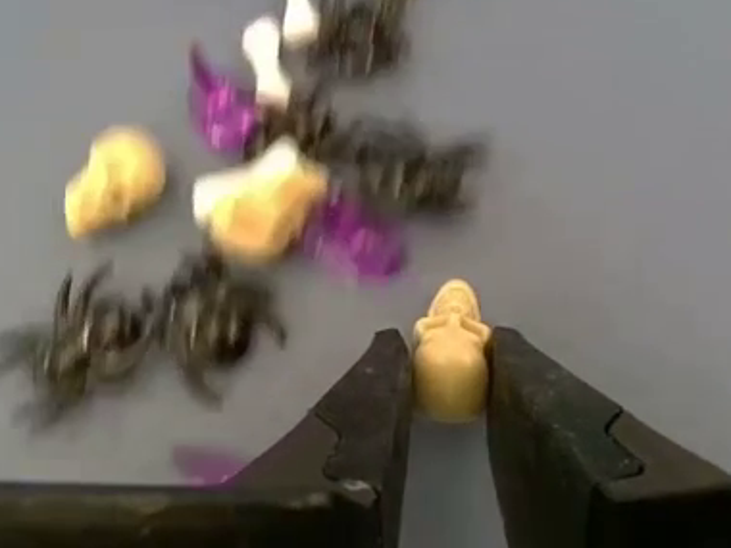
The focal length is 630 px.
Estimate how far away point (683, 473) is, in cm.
6.0
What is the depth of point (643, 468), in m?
0.06
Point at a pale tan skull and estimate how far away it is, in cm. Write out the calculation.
Pixel: (449, 348)
Edge pixels: (414, 350), (485, 350)
Size in pixels = 485 - 414 = 71 px
True size: about 1.1 cm
Depth = focal length * true size / size in pixels = 630 * 1.1 / 71 = 9.8 cm
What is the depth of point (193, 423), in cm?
11.5
